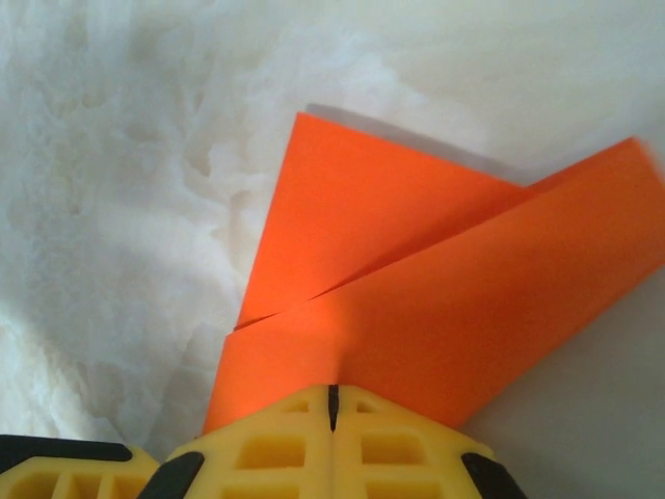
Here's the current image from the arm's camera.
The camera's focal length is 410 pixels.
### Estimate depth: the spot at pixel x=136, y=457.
Approximately 12.6 centimeters.

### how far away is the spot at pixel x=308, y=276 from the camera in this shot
Approximately 10.0 centimeters.

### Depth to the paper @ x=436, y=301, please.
Approximately 8.0 centimeters.

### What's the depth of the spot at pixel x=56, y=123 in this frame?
Approximately 18.0 centimeters.

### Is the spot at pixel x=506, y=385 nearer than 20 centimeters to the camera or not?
Yes.

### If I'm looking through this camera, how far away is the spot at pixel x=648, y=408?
Approximately 6.3 centimeters.

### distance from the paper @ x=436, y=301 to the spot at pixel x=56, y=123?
Approximately 18.7 centimeters.

